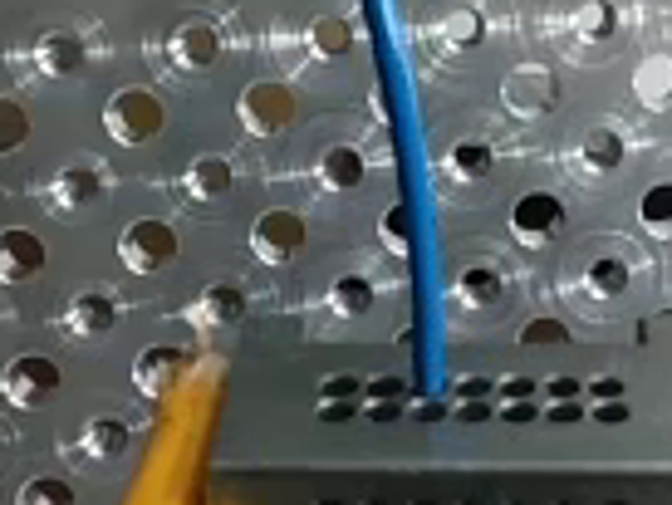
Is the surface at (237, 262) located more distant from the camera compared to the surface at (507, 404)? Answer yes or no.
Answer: yes
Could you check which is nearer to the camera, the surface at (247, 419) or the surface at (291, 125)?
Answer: the surface at (247, 419)
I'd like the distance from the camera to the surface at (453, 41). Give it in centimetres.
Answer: 22.1 centimeters
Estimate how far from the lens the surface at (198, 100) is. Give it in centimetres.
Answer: 22.3 centimeters
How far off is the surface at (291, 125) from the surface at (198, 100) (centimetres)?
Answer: 1.4 centimeters
